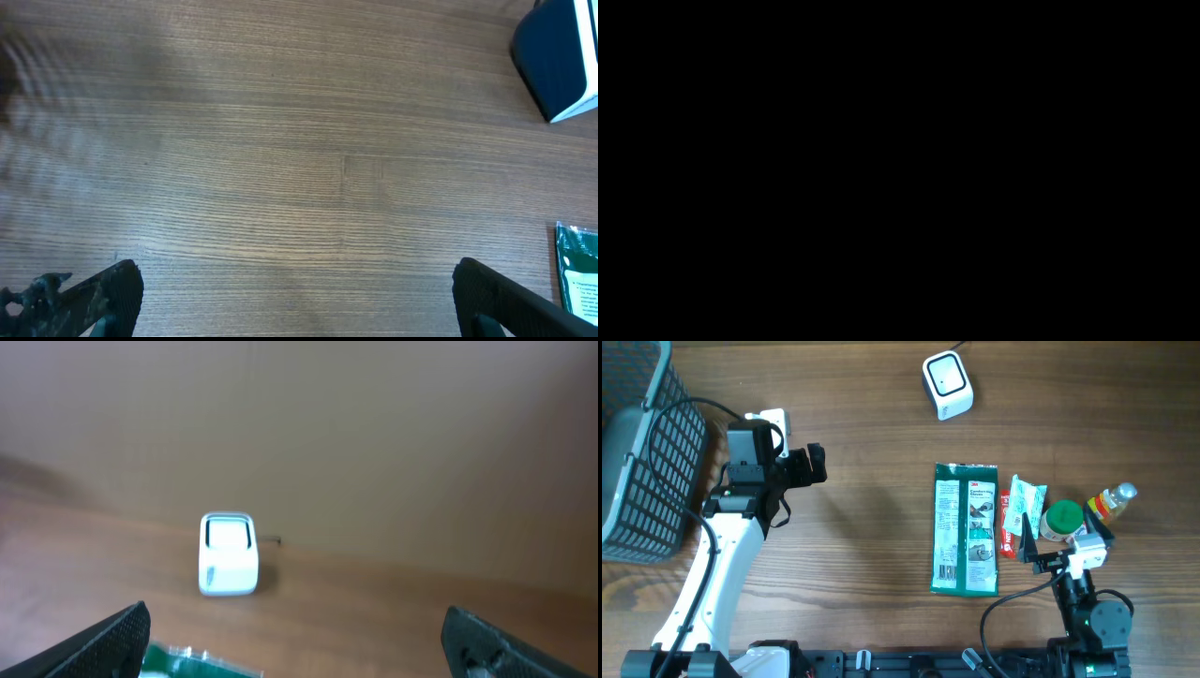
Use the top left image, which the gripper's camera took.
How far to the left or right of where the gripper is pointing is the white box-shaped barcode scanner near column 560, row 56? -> right: 0.250 meters
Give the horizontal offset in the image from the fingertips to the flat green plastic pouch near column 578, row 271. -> right: 0.264 meters
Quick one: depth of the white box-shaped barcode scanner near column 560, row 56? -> approx. 0.287 meters
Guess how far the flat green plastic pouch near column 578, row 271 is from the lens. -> approx. 0.283 meters
